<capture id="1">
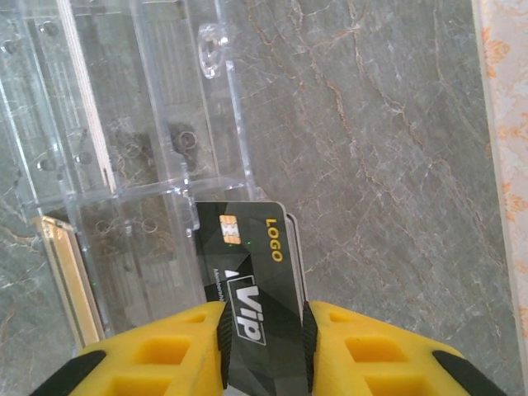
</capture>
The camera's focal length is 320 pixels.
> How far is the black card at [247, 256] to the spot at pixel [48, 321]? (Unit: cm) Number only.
15.2
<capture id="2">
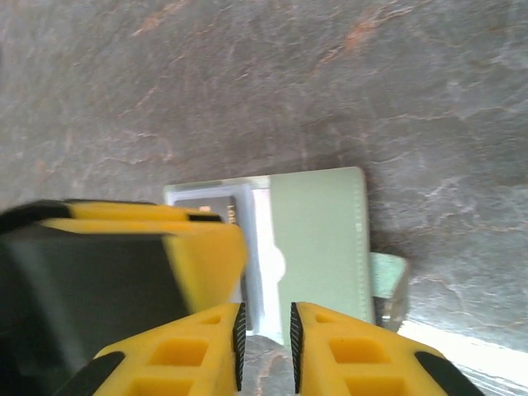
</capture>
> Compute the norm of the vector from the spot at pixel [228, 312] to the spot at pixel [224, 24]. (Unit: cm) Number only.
18.5
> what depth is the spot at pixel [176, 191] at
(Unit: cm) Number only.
23.2
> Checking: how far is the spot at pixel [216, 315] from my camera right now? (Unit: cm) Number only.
8.1
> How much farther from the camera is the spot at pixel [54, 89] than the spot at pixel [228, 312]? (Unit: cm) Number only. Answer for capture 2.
25.4
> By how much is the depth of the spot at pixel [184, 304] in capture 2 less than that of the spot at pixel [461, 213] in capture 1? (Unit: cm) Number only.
18.6
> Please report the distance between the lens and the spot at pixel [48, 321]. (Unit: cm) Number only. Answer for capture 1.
19.0
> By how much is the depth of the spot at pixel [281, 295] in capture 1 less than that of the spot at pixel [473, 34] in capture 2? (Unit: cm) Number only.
2.0
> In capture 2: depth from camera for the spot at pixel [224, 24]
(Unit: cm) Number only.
20.3
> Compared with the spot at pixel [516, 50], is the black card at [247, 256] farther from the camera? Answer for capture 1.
no
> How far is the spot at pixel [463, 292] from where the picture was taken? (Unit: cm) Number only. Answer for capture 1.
29.3
